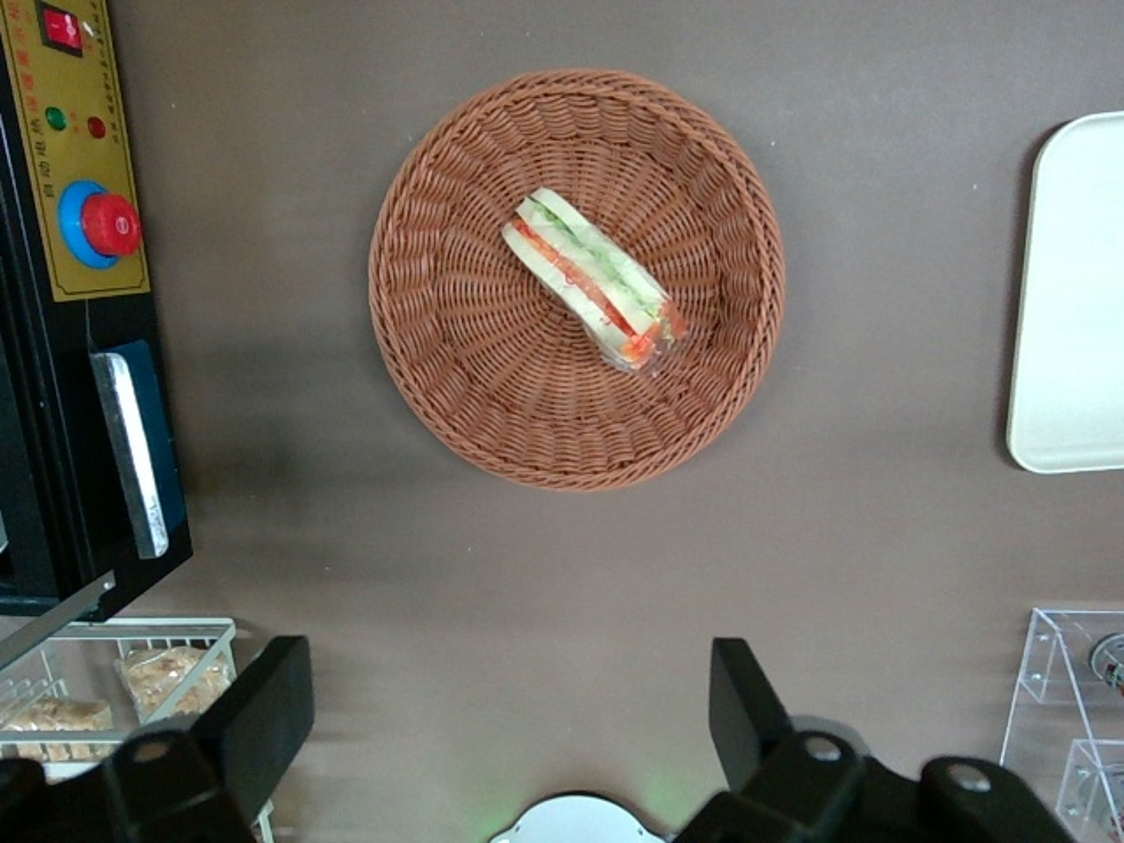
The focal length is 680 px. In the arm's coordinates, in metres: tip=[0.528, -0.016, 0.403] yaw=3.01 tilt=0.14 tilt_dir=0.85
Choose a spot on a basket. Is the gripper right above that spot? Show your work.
Basket: at (494, 364)
Going straight down, the gripper lands at: (585, 360)
Gap right in the picture ≈ -0.073 m
Gap up in the picture ≈ -0.003 m
Picture right, in the arm's axes = (cos(yaw), sin(yaw)) = (cos(3.01), sin(3.01)) = (-0.991, 0.131)
Picture up, in the arm's axes = (-sin(yaw), cos(yaw)) = (-0.131, -0.991)
Move = gap right × picture right + gap up × picture up = -0.073 × (-0.991, 0.131) + (-0.003) × (-0.131, -0.991) = (0.073, -0.007) m
Goal = tip + move = (0.528, -0.016) + (0.073, -0.007) = (0.601, -0.023) m
Length of the move = √(0.073² + (-0.007)²) = 0.073 m
Lined up (within 0.02 m)? 0.073 ≥ 0.02, so no
